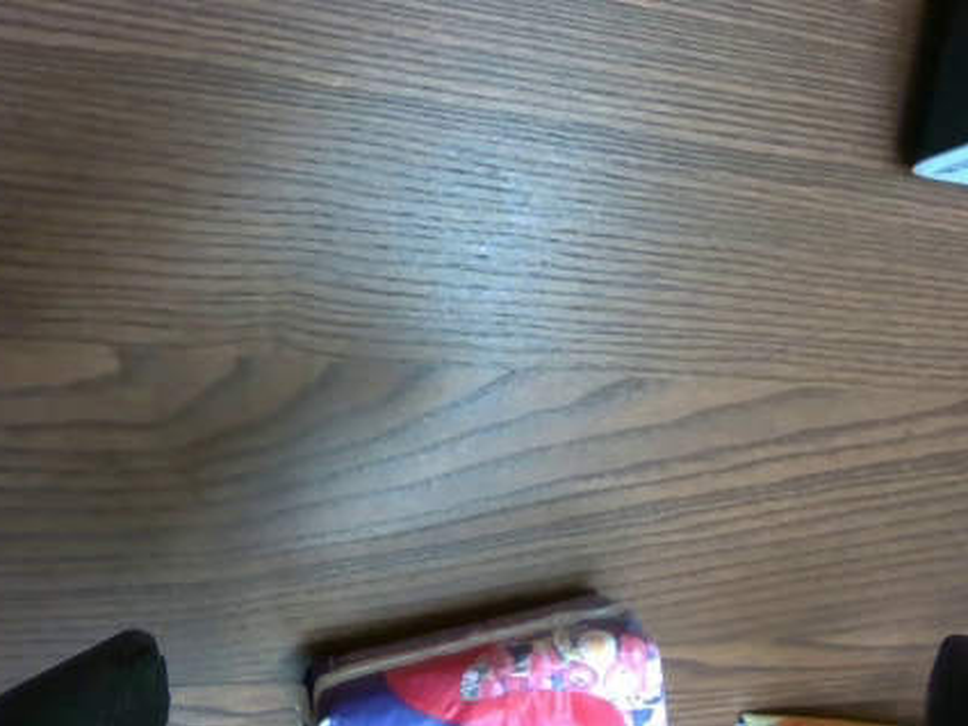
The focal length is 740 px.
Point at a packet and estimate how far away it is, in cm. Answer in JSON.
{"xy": [484, 720], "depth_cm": 24.1}
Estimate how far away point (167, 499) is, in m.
0.251
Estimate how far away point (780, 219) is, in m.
0.297
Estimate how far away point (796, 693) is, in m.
0.355
